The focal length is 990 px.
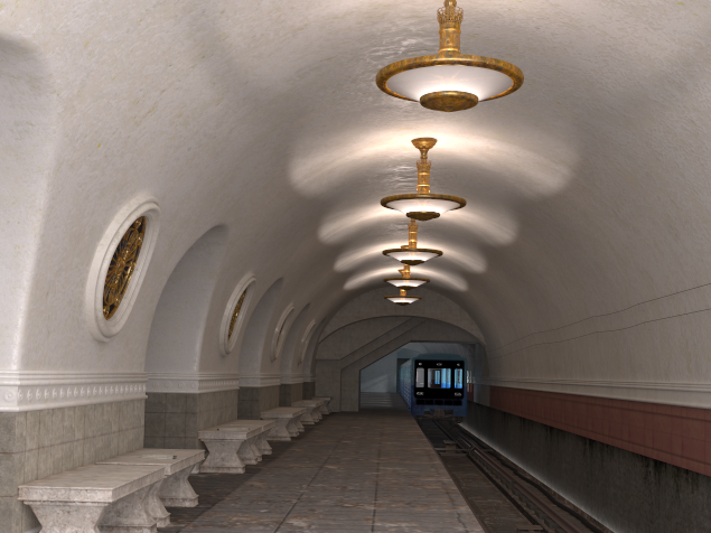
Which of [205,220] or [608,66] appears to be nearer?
[608,66]

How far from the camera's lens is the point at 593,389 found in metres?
15.5

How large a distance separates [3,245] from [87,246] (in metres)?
0.98

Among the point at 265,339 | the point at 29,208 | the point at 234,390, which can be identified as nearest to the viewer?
the point at 29,208

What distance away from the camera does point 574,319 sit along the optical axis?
641 inches

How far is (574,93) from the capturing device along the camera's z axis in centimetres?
884

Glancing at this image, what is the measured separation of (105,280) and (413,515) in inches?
134

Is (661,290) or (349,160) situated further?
(349,160)

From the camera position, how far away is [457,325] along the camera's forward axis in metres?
30.7

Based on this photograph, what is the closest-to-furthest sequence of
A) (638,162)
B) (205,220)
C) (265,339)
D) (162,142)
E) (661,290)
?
(162,142) → (638,162) → (205,220) → (661,290) → (265,339)

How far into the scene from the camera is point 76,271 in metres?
7.07

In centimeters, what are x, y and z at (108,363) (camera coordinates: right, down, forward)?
(-206, 81, 823)

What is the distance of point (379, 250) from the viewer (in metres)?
21.5

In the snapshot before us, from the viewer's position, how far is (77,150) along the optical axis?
621 cm

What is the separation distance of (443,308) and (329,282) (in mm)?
8531

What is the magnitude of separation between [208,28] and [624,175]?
16.7 ft

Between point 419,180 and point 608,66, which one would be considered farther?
point 419,180

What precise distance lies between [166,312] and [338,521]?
470cm

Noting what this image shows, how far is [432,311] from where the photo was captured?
30.7m

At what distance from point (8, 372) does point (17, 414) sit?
0.27 m

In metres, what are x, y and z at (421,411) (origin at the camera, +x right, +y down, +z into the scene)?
(2.53, 5.55, 37.86)

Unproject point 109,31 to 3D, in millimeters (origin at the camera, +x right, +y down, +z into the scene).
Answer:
(-1369, -1302, 5559)

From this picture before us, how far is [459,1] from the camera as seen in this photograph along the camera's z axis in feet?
24.3
